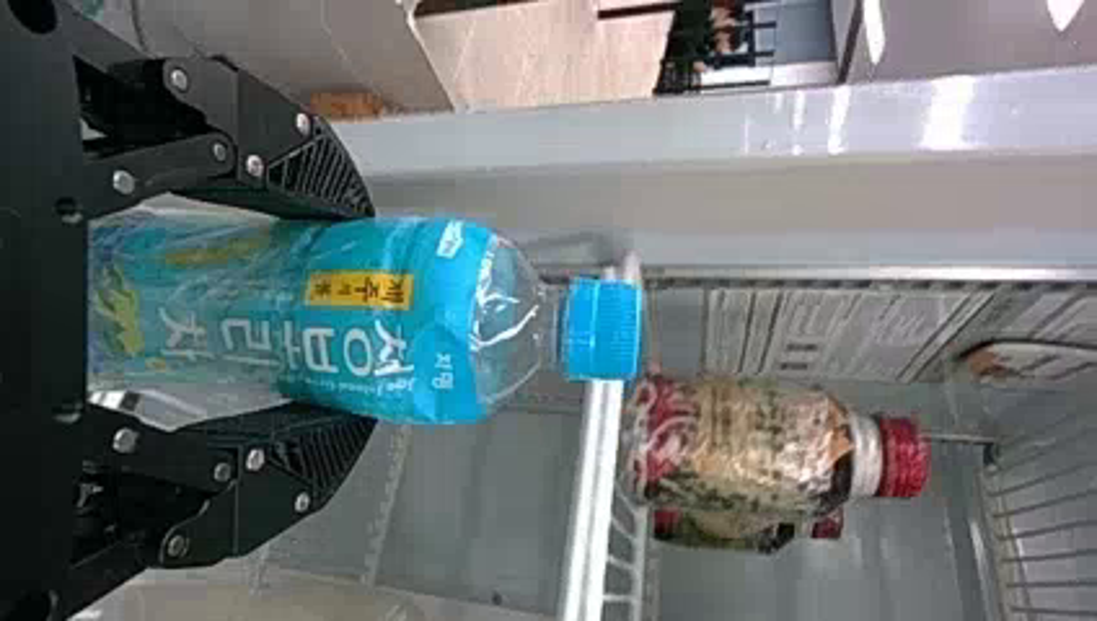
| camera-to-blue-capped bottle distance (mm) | 145 |
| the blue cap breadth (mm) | 22 |
